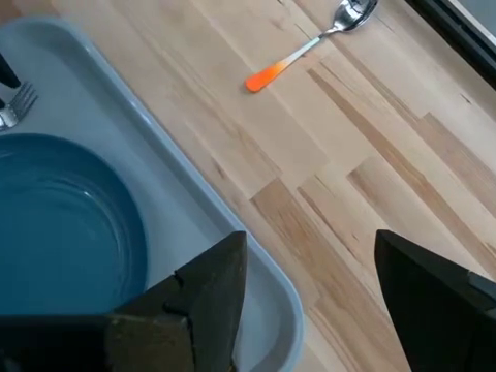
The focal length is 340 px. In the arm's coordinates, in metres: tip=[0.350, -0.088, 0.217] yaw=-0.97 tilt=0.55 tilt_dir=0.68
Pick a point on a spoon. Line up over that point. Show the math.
Spoon: pixel (307, 47)
Going straight down, the gripper lands at: (304, 250)
Offset right in the image ~ 0.005 m
Offset up in the image ~ 0.217 m
Image right, in the arm's axes = (cos(yaw), sin(yaw)) = (cos(-0.97), sin(-0.97)) = (0.565, -0.825)
Image up, in the arm's axes = (-sin(yaw), cos(yaw)) = (0.825, 0.565)
Move = offset right * image right + offset up * image up = 0.005 * (0.565, -0.825) + 0.217 * (0.825, 0.565) = (0.182, 0.118) m
New position = tip + move = (0.350, -0.088) + (0.182, 0.118) = (0.532, 0.030) m
Distance to move = sqrt(0.182**2 + 0.118**2) = 0.217 m
Lined up before moving (within 0.02 m)? 0.217 >= 0.02, so no
